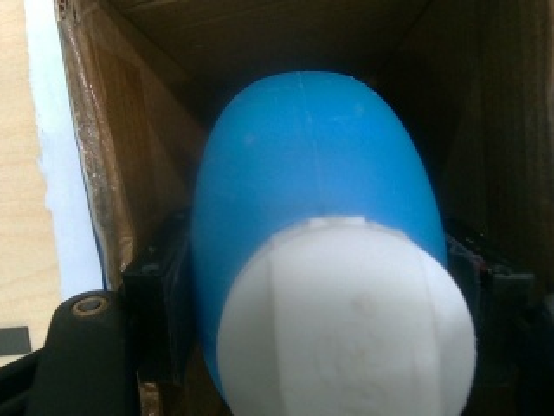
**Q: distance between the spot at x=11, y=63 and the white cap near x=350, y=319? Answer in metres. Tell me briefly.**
0.317 metres or so.

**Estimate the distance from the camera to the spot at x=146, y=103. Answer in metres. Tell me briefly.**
It's about 0.108 metres away.

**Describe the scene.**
A blue bottle with a white cap is held between dark gripper jaws. Below it is an open brown cardboard box. A light wooden surface shows at the left edge.

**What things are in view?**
Blue bottle with white cap, cardboard box, black gripper, wooden surface

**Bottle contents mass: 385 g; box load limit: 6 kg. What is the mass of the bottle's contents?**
The bottle's contents have a mass of 385 g.

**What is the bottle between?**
The black gripper jaws

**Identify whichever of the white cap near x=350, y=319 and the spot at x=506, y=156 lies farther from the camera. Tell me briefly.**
The spot at x=506, y=156 is deeper.

